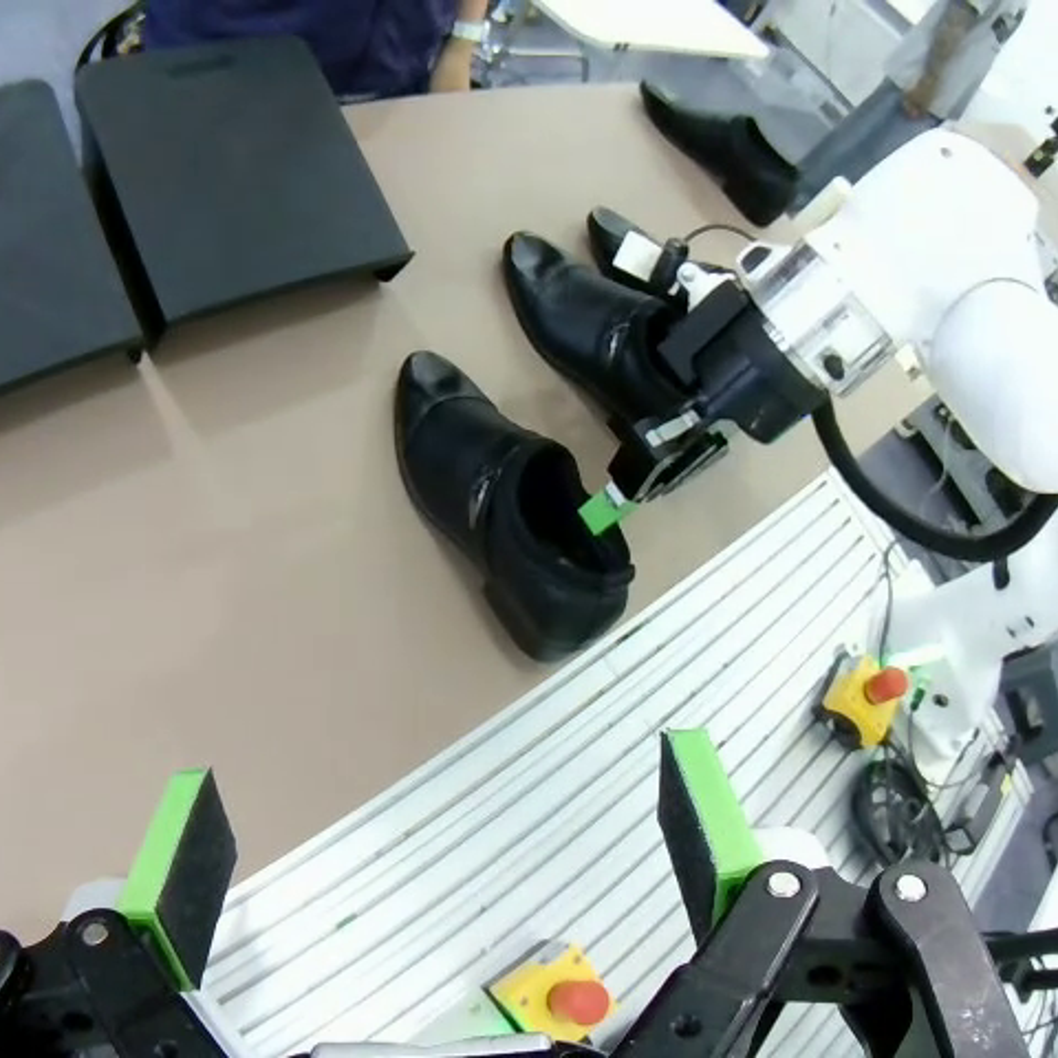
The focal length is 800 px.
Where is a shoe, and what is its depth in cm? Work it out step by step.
Location: (499, 486)
Edge pixels: (447, 538), (566, 450)
Size in pixels = √((566 - 447)² + (538 - 450)²) = 148 px
True size ≈ 10.3 cm
Depth = focal length × true size / size in pixels = 800 × 10.3 / 148 = 55.7 cm
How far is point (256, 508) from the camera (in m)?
0.55
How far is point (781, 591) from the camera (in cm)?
88.3
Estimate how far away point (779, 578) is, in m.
0.89
